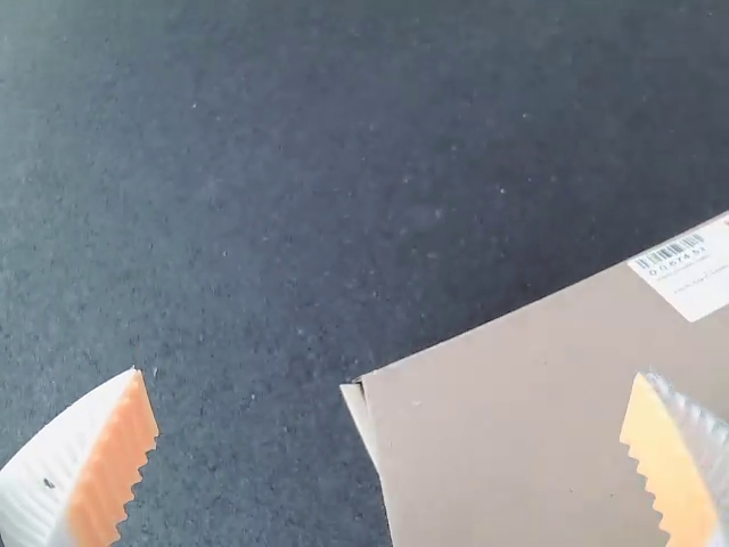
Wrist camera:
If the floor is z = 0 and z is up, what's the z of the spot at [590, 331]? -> Measured up from the floor, the spot at [590, 331] is at 8.7cm.
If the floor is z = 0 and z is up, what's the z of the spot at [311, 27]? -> The spot at [311, 27] is 0.0cm above the floor.
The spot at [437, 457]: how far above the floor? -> Measured up from the floor, the spot at [437, 457] is at 9.0cm.
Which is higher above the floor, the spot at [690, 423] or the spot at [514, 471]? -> Of the spot at [690, 423] and the spot at [514, 471], the spot at [690, 423] is higher.
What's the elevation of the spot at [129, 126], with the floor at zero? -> The spot at [129, 126] is 0.0cm above the floor.
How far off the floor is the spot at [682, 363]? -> The spot at [682, 363] is 8.6cm above the floor.
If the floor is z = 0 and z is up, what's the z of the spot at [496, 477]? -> The spot at [496, 477] is 8.9cm above the floor.
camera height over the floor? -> The lens's height over the floor is 28.1cm.
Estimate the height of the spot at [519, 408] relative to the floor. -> Relative to the floor, the height of the spot at [519, 408] is 8.8cm.
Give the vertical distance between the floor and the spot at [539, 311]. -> Measured up from the floor, the spot at [539, 311] is at 8.8cm.
